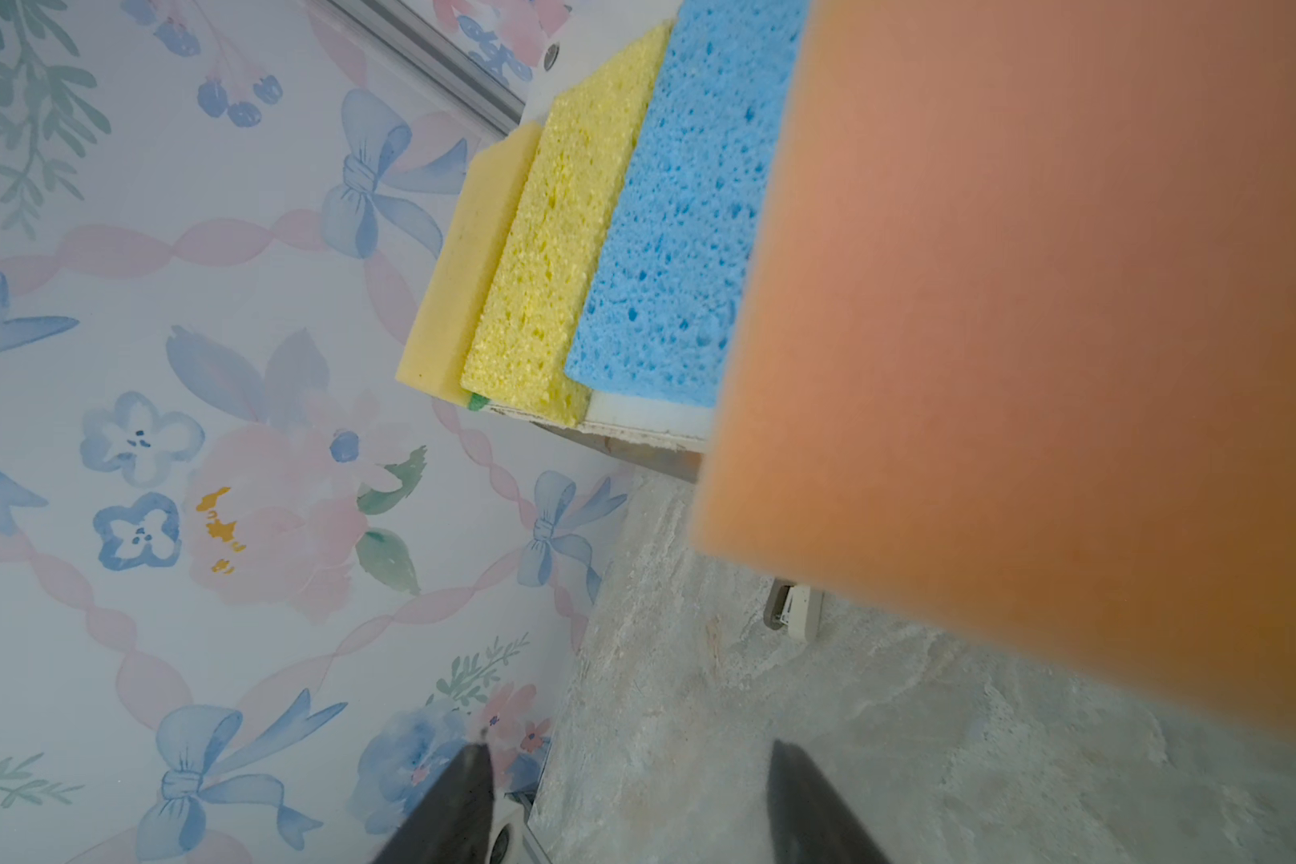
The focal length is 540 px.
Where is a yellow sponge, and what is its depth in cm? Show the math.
Position in the image: (517, 357)
Opposite edges: (519, 408), (614, 56)
Size in the image = √((614 − 519)² + (408 − 56)²) = 365 px
Physical size ≈ 12.2 cm
Depth = focal length × physical size / size in the image = 540 × 12.2 / 365 = 18.0 cm
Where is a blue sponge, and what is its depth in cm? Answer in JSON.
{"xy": [650, 344], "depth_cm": 13.7}
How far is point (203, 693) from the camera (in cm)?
49.7
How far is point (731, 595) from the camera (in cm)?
54.0
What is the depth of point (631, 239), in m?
0.16
